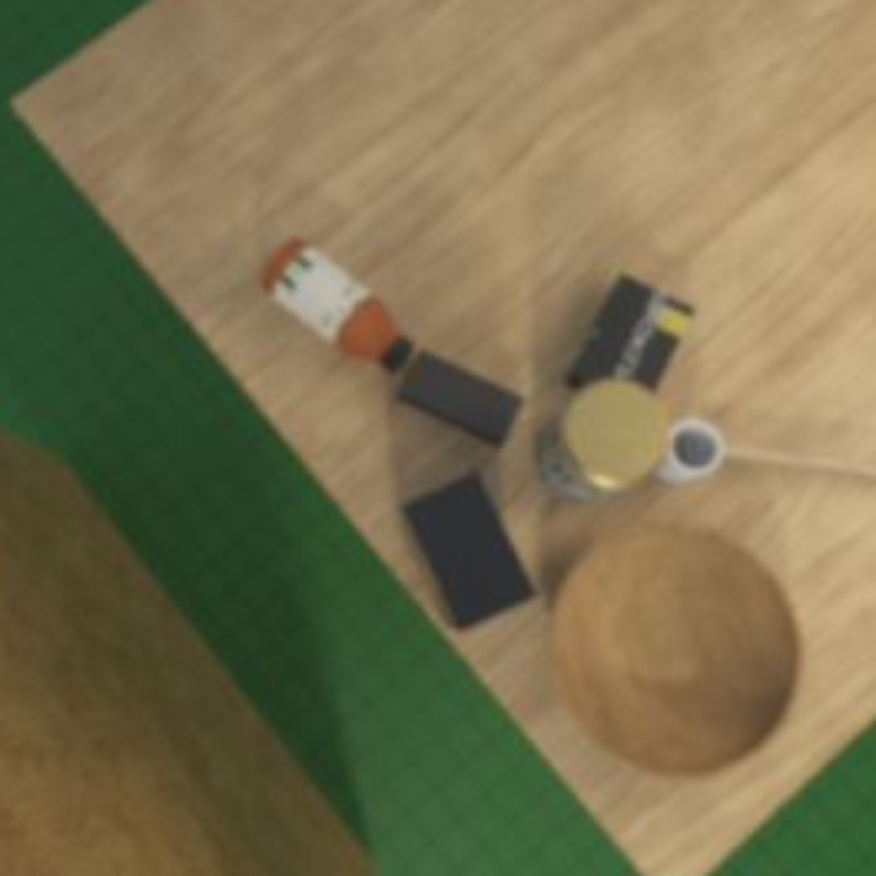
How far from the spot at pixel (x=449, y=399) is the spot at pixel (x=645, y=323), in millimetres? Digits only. 164
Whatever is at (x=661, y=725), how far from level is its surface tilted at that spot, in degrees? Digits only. 33
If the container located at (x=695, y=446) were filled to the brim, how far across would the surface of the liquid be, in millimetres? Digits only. 33
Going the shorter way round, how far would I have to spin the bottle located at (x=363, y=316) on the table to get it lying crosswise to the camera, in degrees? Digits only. 38
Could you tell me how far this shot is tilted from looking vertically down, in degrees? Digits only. 11
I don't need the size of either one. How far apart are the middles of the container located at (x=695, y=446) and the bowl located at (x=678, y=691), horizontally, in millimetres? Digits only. 141
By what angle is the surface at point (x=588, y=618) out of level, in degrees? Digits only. 33
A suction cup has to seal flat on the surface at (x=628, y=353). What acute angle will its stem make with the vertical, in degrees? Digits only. 0
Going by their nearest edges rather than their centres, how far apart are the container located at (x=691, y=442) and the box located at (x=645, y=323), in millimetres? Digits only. 20
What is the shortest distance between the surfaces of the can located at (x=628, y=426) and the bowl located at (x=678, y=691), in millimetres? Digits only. 26
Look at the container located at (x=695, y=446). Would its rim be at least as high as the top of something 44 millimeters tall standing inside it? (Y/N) Y
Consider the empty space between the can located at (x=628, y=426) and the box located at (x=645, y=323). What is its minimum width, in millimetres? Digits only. 11
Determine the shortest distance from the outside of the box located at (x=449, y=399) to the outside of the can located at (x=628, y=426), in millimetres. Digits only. 22
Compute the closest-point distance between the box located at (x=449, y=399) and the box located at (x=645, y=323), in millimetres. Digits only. 38
